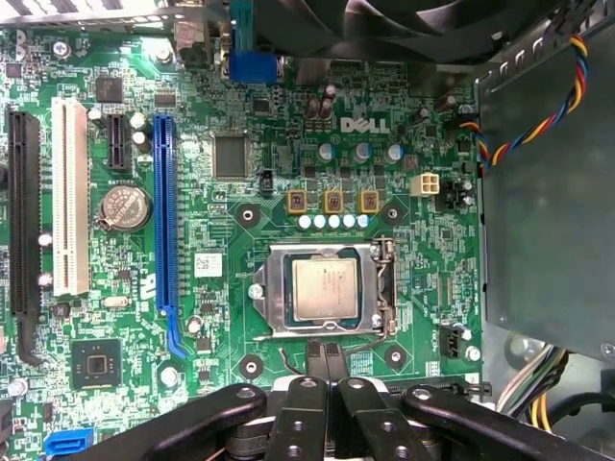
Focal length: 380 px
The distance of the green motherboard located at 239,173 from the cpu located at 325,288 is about 71 mm.
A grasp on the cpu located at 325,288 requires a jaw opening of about 32 mm.
